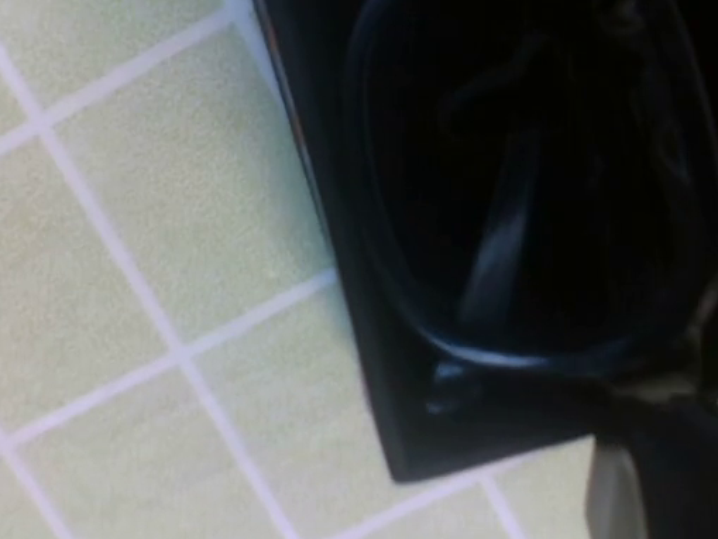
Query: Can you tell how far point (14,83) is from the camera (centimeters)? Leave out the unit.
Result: 14.6
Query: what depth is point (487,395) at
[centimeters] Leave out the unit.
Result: 12.2
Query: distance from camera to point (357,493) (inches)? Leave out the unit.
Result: 6.4
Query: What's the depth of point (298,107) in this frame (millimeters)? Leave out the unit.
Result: 115
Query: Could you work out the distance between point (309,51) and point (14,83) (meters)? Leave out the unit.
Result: 0.061
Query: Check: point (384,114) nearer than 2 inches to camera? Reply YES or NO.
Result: NO
